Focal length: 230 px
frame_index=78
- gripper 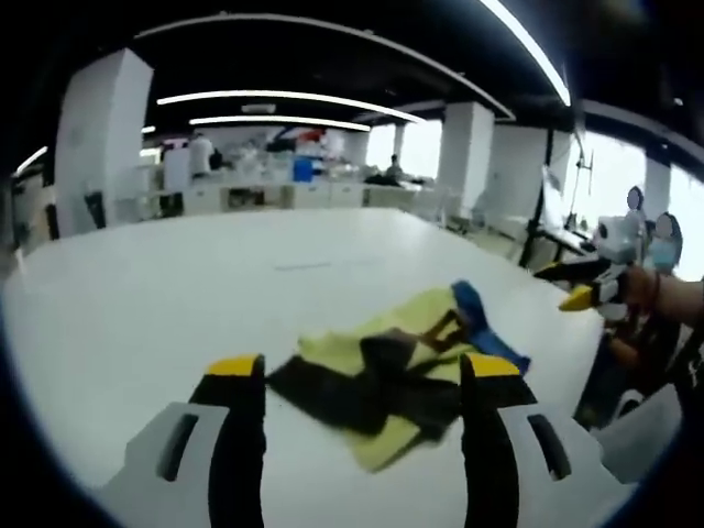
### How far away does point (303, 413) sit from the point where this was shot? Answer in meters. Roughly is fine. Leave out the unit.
0.2

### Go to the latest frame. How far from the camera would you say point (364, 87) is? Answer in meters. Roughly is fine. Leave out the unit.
3.9

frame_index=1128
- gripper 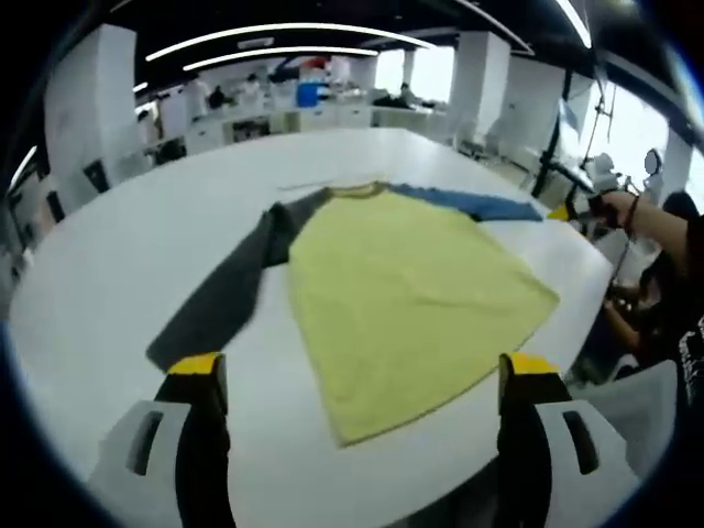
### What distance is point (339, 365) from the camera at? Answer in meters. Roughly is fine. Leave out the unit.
0.2

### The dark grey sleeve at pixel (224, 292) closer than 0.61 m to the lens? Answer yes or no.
yes

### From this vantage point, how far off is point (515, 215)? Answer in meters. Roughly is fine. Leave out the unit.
0.5

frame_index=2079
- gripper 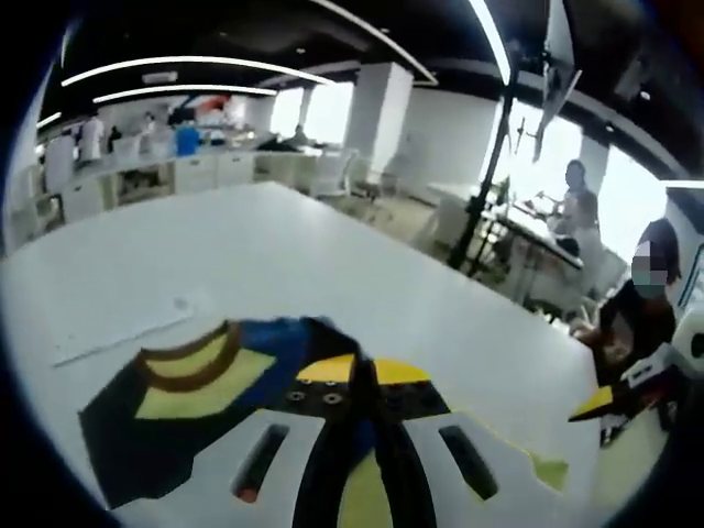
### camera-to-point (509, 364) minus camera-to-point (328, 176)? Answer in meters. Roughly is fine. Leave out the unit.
-2.0

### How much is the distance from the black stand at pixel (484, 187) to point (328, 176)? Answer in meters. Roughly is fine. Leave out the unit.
1.9

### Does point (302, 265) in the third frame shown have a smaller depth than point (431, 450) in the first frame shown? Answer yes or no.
no

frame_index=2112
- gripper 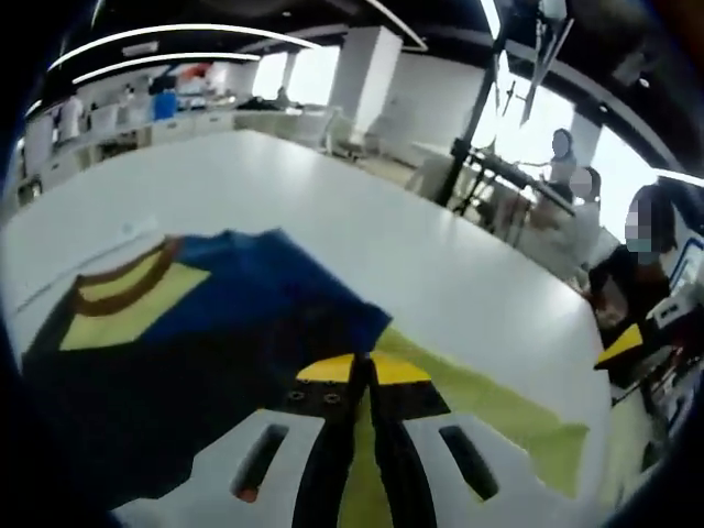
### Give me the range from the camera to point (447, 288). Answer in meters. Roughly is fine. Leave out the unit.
0.2

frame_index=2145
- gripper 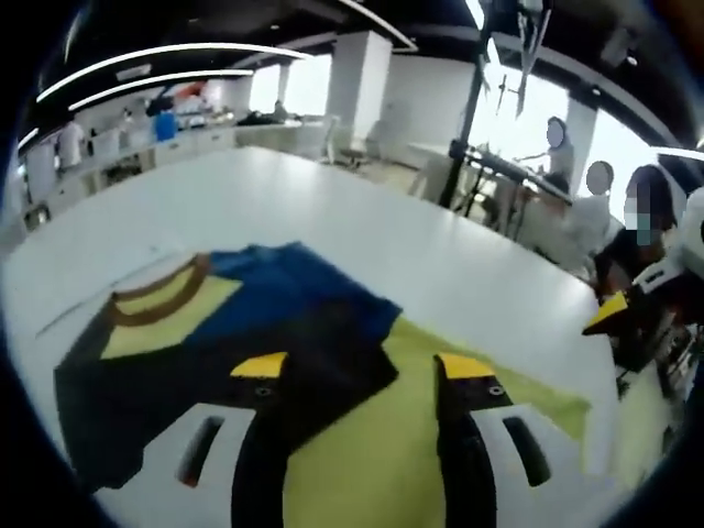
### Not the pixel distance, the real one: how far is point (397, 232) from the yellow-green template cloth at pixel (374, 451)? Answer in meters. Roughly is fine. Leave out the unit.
0.3

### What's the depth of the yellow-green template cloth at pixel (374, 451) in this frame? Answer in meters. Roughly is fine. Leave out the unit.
0.1

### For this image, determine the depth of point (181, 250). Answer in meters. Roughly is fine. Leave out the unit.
0.2

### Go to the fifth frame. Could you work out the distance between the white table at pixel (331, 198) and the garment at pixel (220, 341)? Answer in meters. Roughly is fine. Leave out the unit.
0.3

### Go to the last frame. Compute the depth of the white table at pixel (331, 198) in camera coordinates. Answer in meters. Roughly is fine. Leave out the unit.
0.4

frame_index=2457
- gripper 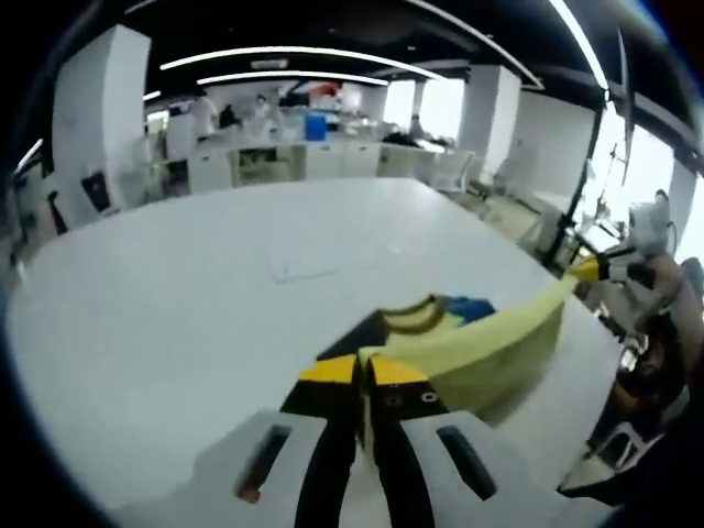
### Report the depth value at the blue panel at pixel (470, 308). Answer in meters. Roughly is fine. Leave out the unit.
0.4

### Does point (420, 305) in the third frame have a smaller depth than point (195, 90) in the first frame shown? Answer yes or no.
yes

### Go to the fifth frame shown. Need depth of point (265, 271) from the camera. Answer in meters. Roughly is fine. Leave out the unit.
0.2

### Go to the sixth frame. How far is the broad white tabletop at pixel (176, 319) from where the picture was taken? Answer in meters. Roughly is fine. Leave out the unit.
0.3

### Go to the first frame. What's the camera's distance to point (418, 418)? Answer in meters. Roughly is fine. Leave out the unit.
0.2

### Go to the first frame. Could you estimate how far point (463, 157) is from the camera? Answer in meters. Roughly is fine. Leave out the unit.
3.8

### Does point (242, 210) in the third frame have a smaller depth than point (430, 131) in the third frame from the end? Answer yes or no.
yes

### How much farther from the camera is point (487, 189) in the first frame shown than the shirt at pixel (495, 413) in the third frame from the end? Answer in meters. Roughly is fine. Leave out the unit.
4.1

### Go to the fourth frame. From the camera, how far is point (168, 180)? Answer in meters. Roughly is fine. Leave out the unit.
0.3

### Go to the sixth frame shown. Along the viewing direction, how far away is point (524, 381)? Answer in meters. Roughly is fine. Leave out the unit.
0.3

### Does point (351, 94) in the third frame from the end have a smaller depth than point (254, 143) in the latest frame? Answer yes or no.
no

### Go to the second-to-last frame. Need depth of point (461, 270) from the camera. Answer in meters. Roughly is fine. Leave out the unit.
0.3

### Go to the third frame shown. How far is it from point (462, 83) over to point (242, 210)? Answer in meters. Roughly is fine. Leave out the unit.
4.8

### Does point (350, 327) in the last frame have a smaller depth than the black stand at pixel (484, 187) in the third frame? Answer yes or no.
yes

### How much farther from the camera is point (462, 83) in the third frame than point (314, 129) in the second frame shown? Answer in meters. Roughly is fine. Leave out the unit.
1.1

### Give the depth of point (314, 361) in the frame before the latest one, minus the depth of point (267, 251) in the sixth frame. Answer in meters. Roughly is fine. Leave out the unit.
-0.4

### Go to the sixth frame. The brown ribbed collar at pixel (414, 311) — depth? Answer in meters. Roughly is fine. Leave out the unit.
0.4

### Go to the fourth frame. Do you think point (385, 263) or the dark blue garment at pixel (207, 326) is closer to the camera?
dark blue garment at pixel (207, 326)

